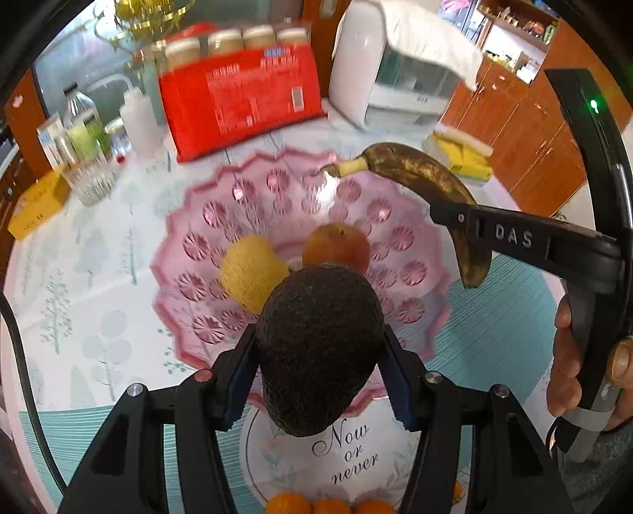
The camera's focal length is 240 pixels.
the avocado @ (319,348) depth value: 8.4 centimeters.
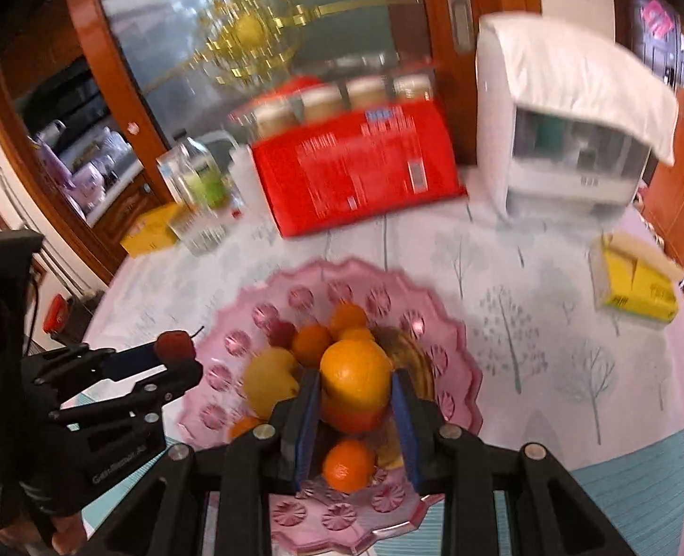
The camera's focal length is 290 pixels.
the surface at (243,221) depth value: 51.3 centimeters.
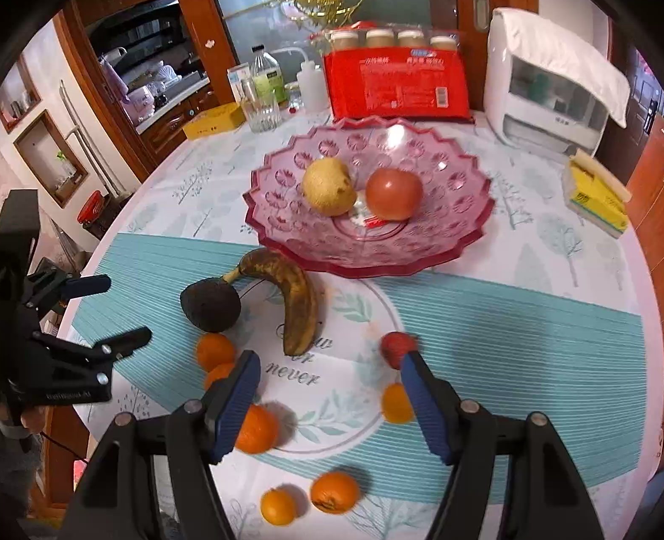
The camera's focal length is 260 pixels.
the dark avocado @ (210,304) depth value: 22.7 centimeters.
